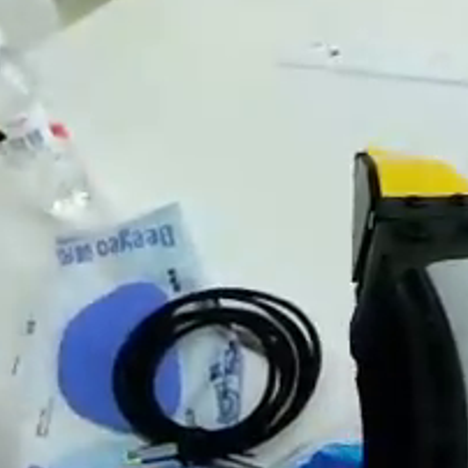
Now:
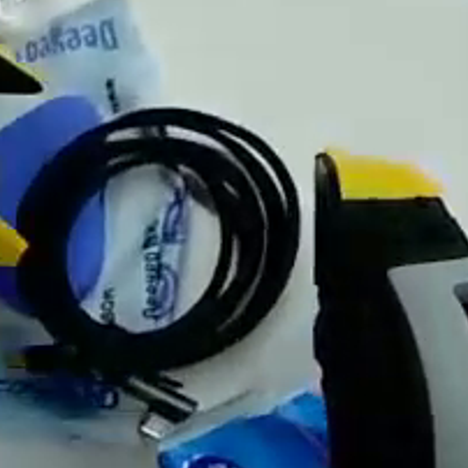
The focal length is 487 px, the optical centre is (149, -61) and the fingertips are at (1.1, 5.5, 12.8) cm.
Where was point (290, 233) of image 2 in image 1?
[314, 366]
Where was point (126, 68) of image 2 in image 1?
[183, 261]
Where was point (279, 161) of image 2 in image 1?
[305, 318]
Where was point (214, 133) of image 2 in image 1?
[255, 301]
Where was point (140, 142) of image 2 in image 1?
[199, 312]
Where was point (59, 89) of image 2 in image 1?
[130, 277]
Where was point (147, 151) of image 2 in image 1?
[206, 317]
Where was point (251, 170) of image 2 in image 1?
[286, 325]
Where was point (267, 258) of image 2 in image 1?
[299, 382]
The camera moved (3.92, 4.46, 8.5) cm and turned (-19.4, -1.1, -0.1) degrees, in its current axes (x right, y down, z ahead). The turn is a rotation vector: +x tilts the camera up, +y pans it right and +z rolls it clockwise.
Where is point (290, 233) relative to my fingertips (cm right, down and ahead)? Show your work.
Same point in image 1: (314, 366)
Lens distortion: too large to triangulate
Depth ≈ 13.9 cm
Right of the camera ≈ 4.8 cm
Down from the camera ≈ 10.0 cm
From the fingertips = (right, down, depth) − fingertips = (4.8, 10.0, 13.9) − (1.1, 5.5, 12.8) = (3.7, 4.5, 1.1) cm
Between the fingers? no
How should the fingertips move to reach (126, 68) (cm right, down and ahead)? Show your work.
Same point in image 1: (183, 261)
Lens distortion: too large to triangulate
Depth ≈ 23.8 cm
Right of the camera ≈ -1.2 cm
Down from the camera ≈ 6.5 cm
From the fingertips = (right, down, depth) − fingertips = (-1.2, 6.5, 23.8) − (1.1, 5.5, 12.8) = (-2.3, 1.0, 11.0) cm
Between the fingers? no
